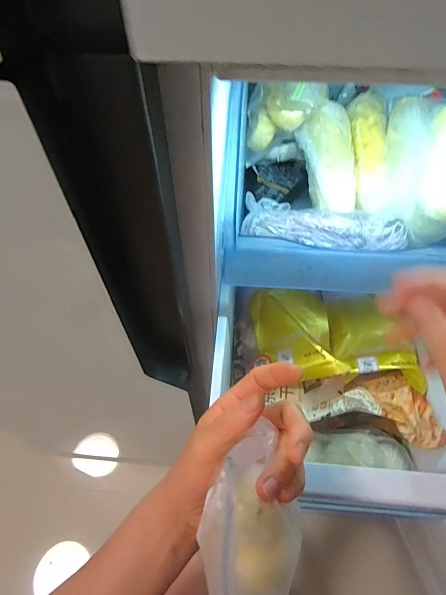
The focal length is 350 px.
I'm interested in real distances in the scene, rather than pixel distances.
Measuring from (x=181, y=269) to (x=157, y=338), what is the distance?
0.323ft

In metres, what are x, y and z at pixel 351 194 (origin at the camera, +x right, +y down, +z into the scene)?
(0.156, -0.126, 0.429)

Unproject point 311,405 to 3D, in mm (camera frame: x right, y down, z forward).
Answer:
(121, 147, 479)

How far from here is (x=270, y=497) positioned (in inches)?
9.25

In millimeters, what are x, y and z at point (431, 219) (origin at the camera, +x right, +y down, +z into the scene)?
(216, -81, 365)

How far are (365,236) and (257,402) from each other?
0.234m

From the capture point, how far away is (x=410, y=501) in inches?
11.86

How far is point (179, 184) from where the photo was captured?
281 mm

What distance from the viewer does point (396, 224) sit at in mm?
384

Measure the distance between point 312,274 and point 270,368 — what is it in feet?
0.485

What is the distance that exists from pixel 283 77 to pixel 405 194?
22.5 cm

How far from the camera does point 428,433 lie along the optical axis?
0.413 m

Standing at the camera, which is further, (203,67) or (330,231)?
(330,231)

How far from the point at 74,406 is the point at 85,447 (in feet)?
0.578

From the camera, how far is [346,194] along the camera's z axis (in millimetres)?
429

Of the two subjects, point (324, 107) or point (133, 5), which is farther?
point (324, 107)

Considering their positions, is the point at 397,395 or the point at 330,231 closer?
the point at 330,231

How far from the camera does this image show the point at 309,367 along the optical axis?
44.8 cm

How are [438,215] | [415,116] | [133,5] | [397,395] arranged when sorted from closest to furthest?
[133,5] < [438,215] < [415,116] < [397,395]

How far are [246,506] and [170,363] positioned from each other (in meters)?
0.216

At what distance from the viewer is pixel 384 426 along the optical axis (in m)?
0.486

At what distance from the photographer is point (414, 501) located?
0.300 metres

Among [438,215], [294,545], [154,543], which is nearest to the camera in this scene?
[294,545]
